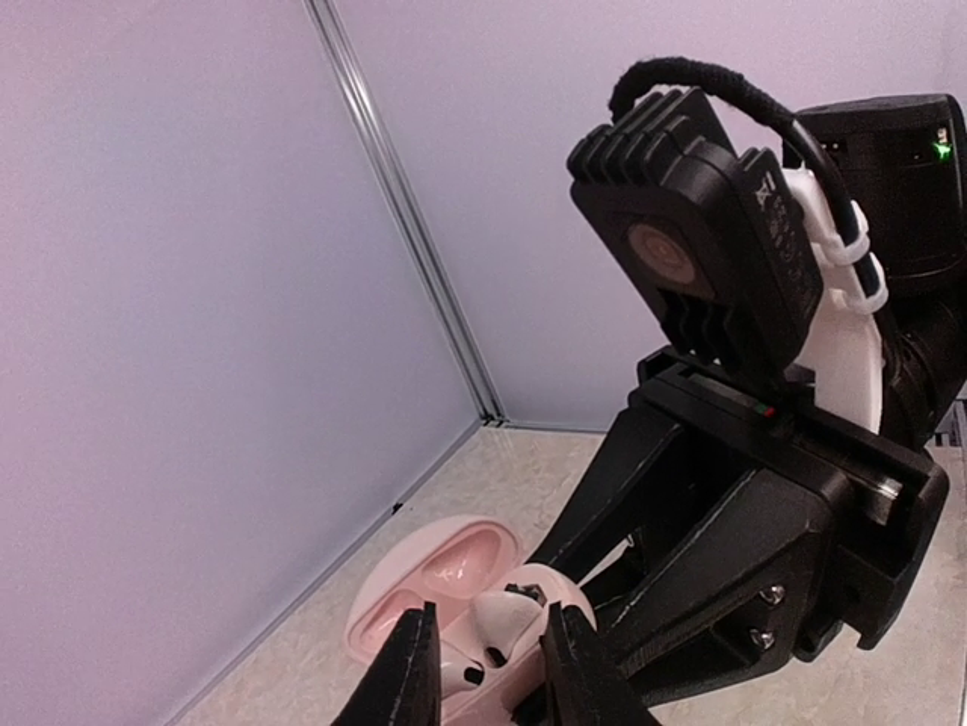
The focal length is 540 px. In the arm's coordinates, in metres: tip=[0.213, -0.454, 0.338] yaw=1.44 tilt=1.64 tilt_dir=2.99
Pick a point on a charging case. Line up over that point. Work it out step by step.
Charging case: at (458, 558)
Spot straight below the gripper: (509, 656)
Error right in the picture ~ -0.006 m
Error up in the picture ~ 0.019 m
Picture right, in the arm's axes = (cos(yaw), sin(yaw)) = (cos(1.44), sin(1.44)) = (0.130, 0.991)
Picture up, in the arm's axes = (-sin(yaw), cos(yaw)) = (-0.991, 0.130)
Move = error right * picture right + error up * picture up = -0.006 * (0.130, 0.991) + 0.019 * (-0.991, 0.130) = (-0.020, -0.003) m
Target = tip + move = (0.213, -0.454) + (-0.020, -0.003) = (0.193, -0.457) m
Length of the move = sqrt((-0.020)**2 + (-0.003)**2) = 0.02022 m
Lined up before the move (within 0.02 m)? 0.02022 >= 0.02, so no
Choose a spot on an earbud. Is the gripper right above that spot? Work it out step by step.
Earbud: at (461, 673)
Spot straight below the gripper: (509, 656)
Error right in the picture ~ -0.010 m
Error up in the picture ~ -0.002 m
Picture right, in the arm's axes = (cos(yaw), sin(yaw)) = (cos(1.44), sin(1.44)) = (0.130, 0.991)
Picture up, in the arm's axes = (-sin(yaw), cos(yaw)) = (-0.991, 0.130)
Move = error right * picture right + error up * picture up = -0.010 * (0.130, 0.991) + (-0.002) * (-0.991, 0.130) = (0.001, -0.010) m
Target = tip + move = (0.213, -0.454) + (0.001, -0.010) = (0.214, -0.464) m
Length of the move = sqrt(0.001**2 + (-0.010)**2) = 0.010 m
Lined up (within 0.02 m)? 0.010 < 0.02, so yes
